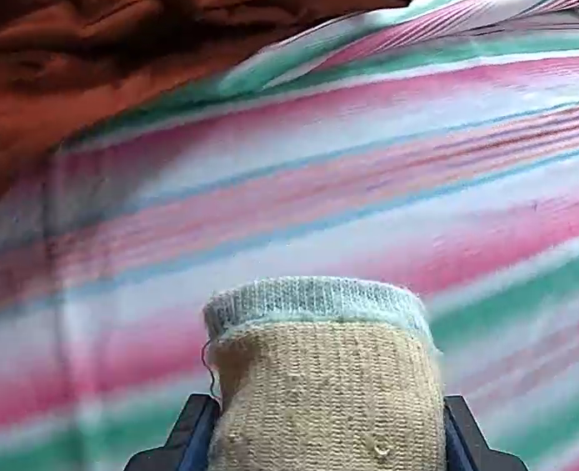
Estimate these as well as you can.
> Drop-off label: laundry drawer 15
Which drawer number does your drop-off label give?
The label gives laundry drawer 15.
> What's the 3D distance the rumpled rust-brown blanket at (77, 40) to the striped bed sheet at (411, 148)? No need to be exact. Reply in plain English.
About 147 millimetres, straight-line.
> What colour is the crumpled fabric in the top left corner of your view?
Rust-brown
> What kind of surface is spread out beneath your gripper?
It is a cloth with pink, white, green and blue stripes, like a bed sheet.
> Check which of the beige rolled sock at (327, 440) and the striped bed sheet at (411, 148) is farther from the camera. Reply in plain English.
That would be the striped bed sheet.
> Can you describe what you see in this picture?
A beige knitted sock with a pale grey-blue edge is between my gripper's dark fingers, above a striped cloth with a rumpled rust-brown fabric at the top left.
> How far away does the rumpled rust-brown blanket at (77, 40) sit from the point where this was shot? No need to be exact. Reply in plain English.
That's 191 millimetres.
